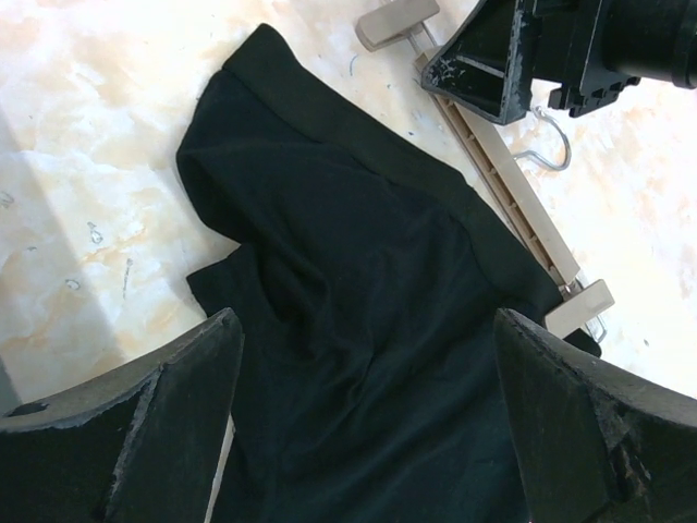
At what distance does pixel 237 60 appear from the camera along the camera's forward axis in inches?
10.19

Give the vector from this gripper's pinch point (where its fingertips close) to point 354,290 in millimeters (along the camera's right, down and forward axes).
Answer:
(-3, -4, 104)

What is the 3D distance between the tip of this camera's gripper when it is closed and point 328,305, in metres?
0.092

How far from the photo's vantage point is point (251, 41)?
0.264 metres

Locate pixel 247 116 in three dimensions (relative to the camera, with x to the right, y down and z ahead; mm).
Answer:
(-54, -78, 253)

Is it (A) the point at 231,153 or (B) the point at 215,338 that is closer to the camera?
(B) the point at 215,338

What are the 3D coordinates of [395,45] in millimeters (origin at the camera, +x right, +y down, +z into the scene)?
(33, -150, 325)

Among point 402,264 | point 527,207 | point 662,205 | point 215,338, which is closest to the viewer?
point 215,338

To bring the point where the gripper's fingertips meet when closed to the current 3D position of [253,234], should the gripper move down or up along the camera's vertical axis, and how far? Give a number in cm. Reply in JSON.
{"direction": "up", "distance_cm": 3.3}

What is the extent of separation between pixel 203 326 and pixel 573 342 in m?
0.276

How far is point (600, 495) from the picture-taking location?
0.079 meters

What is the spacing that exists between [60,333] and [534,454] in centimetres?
19.7

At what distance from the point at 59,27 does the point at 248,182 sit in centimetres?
12.2

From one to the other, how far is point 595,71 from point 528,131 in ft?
0.447

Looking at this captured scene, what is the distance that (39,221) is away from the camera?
0.707 feet

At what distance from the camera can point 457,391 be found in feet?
0.898

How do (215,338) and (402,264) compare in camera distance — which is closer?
(215,338)

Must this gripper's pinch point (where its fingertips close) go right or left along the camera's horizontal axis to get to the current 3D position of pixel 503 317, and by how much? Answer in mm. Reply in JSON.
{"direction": "right", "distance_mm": 40}

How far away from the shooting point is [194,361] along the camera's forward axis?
111 mm

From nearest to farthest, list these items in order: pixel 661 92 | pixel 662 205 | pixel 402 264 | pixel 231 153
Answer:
pixel 231 153, pixel 402 264, pixel 662 205, pixel 661 92

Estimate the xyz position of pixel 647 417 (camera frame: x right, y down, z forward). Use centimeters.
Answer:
(4.3, 2.3, 6.6)

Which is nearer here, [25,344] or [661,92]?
[25,344]

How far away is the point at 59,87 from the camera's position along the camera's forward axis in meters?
0.232

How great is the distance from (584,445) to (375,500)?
0.184 metres

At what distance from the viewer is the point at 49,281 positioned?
21.2 cm

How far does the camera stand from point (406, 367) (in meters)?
0.269

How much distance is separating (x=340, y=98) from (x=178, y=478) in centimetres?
23.9
